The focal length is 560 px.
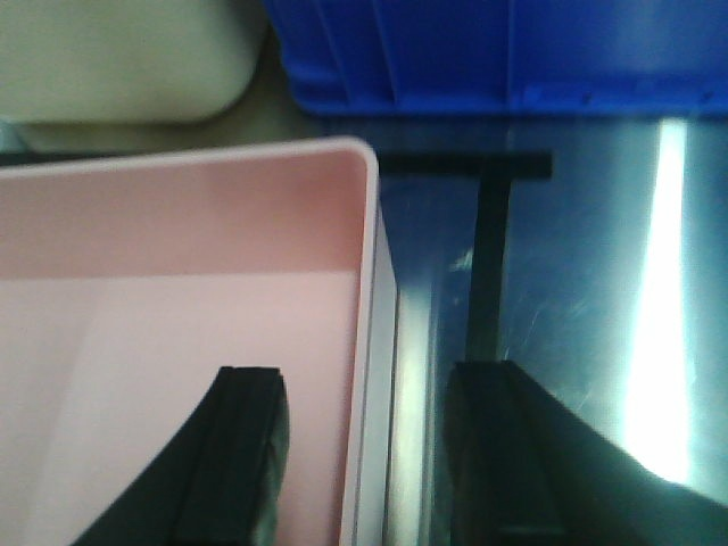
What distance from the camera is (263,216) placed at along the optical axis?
0.271 meters

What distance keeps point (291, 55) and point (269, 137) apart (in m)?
0.059

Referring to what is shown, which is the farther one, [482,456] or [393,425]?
[393,425]

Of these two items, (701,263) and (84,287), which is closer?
(701,263)

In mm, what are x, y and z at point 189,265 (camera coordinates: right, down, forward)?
(-98, 7, 320)

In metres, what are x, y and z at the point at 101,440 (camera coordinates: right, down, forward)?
(-0.137, 0.098, 0.299)

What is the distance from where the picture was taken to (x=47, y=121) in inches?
16.20

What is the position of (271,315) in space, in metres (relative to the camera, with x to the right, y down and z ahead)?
(-0.051, 0.034, 0.310)

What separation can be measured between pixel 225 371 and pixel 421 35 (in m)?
0.251

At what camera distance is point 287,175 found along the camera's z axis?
24.2 cm

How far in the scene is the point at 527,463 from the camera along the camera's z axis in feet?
0.254

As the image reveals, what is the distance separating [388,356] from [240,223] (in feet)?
0.318

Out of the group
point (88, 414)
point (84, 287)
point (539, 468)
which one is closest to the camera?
point (539, 468)

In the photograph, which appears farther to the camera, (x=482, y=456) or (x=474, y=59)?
(x=474, y=59)

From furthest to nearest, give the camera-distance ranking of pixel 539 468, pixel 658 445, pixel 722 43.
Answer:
pixel 722 43 → pixel 658 445 → pixel 539 468

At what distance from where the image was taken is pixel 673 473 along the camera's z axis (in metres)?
0.246

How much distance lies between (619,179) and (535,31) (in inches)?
3.62

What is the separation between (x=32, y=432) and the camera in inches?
12.16

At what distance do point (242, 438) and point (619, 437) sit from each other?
0.223 metres

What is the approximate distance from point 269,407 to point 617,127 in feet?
0.976

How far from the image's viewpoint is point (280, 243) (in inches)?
11.53

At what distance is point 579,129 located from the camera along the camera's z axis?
0.329 meters

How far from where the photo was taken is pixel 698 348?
265mm
